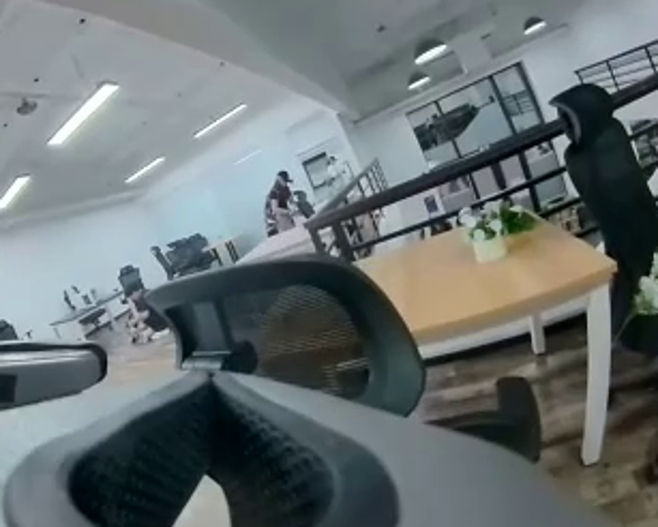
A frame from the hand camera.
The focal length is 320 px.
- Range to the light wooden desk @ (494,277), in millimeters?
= 1041
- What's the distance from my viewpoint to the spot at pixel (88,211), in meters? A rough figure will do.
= 5.40
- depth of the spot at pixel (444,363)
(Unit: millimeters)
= 1977
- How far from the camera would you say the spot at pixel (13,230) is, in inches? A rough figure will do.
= 161
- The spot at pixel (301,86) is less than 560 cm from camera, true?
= Yes.
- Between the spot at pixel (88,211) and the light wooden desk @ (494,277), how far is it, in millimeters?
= 7039
